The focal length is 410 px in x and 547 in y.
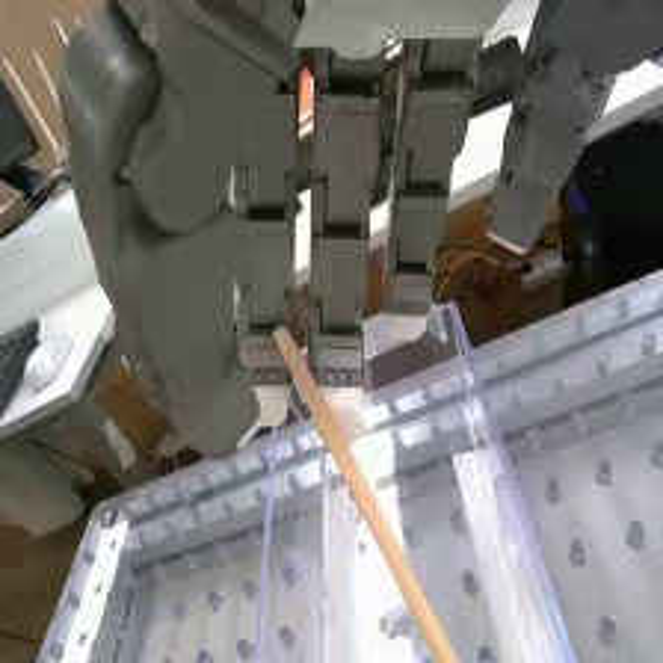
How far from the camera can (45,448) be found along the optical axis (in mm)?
1546

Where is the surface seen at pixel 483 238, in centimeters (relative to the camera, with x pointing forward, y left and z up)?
(161.2, -59.0, 27.5)

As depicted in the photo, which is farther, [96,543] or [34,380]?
[34,380]

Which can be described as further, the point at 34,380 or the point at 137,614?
the point at 34,380

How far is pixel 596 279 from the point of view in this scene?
0.98 metres

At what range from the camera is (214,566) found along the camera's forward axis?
29.6 centimetres

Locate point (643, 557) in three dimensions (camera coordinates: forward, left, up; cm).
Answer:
(20.6, -15.8, -8.8)

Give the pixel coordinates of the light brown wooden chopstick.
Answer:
(362,489)

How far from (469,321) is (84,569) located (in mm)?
1349

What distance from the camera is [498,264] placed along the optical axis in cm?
150.2

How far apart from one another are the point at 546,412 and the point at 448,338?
8.5 centimetres

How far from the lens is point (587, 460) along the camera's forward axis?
0.793ft

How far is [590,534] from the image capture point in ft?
0.72

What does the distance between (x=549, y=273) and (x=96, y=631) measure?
144.3 centimetres

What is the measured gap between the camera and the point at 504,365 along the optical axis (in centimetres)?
25.9

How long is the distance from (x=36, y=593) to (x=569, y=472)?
187.4cm

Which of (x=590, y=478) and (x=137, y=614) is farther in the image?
(x=137, y=614)

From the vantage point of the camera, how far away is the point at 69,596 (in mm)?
297
